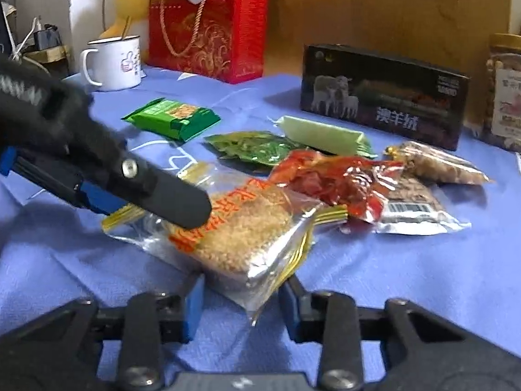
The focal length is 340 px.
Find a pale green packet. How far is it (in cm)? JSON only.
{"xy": [315, 134], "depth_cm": 26.8}
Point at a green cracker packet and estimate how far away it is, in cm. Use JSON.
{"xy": [176, 120], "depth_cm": 31.4}
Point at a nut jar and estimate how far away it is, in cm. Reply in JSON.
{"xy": [515, 64], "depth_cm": 29.2}
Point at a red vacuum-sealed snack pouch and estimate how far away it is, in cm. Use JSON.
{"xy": [358, 184], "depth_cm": 20.3}
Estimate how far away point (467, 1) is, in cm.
35.7
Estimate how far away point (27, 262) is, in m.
0.171
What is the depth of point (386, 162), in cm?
22.4
